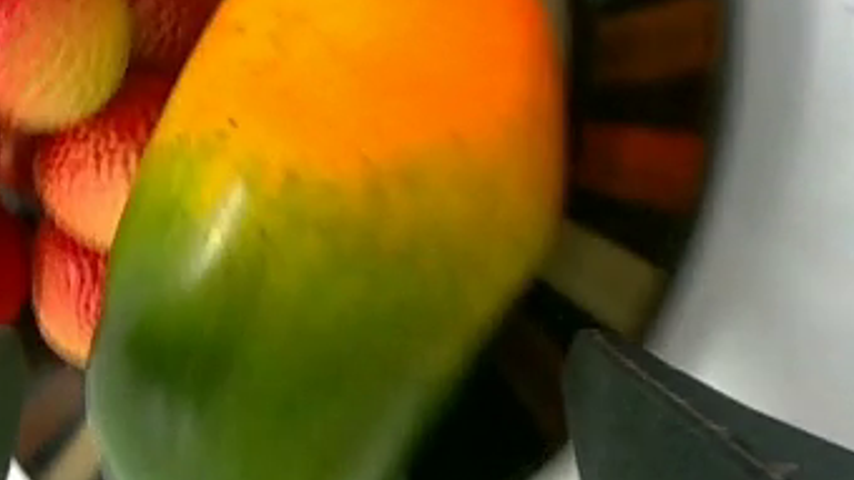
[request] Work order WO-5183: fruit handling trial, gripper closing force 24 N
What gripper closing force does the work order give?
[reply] The work order gives a gripper closing force of 24 N.
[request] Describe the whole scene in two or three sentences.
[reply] A large fruit that looks like a mango or papaya, orange at one end and green at the other, lies in a dark round dish with orange, brown and cream bands. Several smaller red and yellow fruits with a streaky skin are beside it. The dish is on a pale surface, and dark gripper fingers show at the lower edges of the view.
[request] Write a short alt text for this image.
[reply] Close-up of a green and orange fruit beside smaller red and yellow fruits in a dark, banded dish.
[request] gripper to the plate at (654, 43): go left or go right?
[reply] Right
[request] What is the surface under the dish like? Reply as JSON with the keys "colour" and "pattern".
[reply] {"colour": "pale grey or white", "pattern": "plain"}
